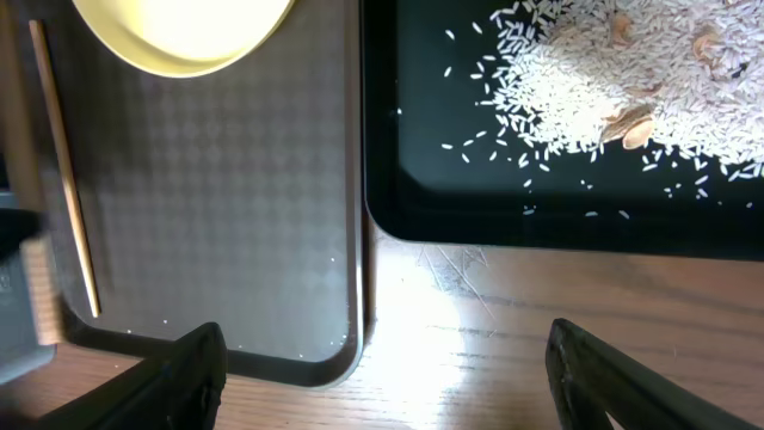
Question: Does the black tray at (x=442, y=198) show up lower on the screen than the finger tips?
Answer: no

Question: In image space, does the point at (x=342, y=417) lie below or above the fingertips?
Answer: below

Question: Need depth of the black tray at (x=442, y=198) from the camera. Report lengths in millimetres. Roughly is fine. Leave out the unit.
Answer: 243

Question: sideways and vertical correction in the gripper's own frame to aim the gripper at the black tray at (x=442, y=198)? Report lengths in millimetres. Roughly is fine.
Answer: right: 39 and down: 22

